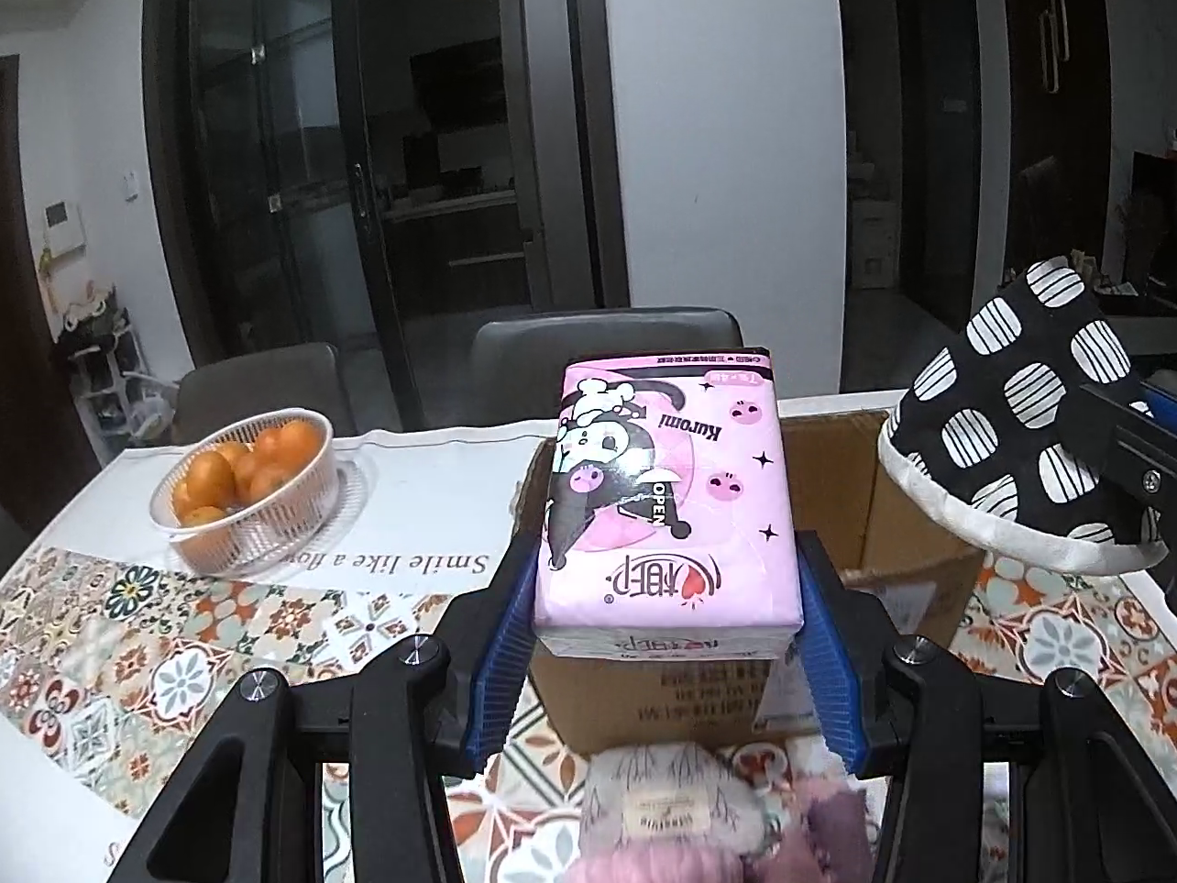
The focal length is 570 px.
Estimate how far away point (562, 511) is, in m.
0.11
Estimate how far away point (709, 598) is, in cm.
9.5
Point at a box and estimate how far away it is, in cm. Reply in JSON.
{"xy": [882, 544], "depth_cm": 37.0}
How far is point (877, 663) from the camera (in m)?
0.07
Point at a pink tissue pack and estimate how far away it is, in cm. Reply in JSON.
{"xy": [668, 556], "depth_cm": 10.1}
